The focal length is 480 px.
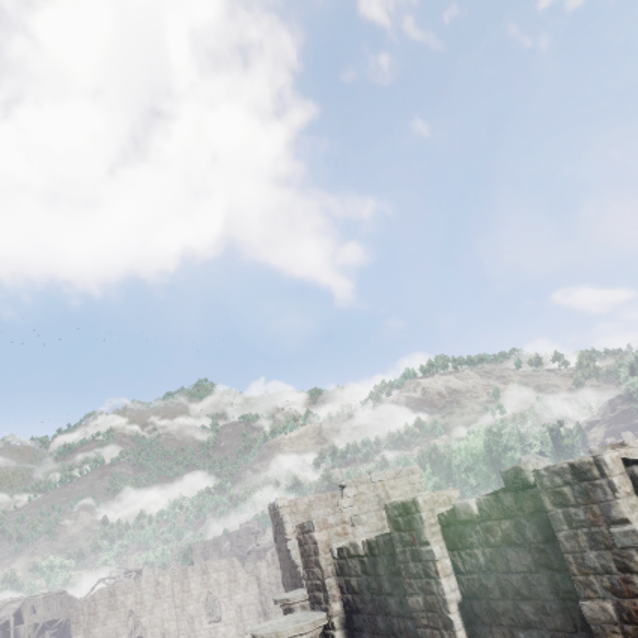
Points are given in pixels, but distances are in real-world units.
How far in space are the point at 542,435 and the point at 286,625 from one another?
60665mm

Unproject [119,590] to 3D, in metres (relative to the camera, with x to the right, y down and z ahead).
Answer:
(-20.59, 28.63, 47.71)

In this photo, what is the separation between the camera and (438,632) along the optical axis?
926cm

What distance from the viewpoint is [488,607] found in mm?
8741

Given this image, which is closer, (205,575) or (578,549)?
(578,549)

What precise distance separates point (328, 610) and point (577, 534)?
8.54 m

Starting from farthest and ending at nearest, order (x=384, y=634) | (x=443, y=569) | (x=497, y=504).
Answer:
(x=384, y=634) → (x=443, y=569) → (x=497, y=504)

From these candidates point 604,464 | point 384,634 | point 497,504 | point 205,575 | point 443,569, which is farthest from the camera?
point 205,575

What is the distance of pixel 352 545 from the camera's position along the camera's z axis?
12609 millimetres

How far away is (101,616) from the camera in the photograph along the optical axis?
46946 mm

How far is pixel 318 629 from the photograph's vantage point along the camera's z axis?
12.5 meters

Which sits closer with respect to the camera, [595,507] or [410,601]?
[595,507]

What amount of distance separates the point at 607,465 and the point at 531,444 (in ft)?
221

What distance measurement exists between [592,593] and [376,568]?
608cm

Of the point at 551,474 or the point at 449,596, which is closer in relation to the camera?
the point at 551,474

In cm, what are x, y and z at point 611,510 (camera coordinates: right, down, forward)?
(427, 286, 663)

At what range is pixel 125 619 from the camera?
153ft

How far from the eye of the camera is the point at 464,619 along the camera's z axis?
908 centimetres

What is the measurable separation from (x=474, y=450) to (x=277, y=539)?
41295 millimetres

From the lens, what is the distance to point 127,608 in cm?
4692

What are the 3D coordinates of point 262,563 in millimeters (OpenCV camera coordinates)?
(-5650, 25173, 46373)

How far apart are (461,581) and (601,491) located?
4065 mm

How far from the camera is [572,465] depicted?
23.5 feet
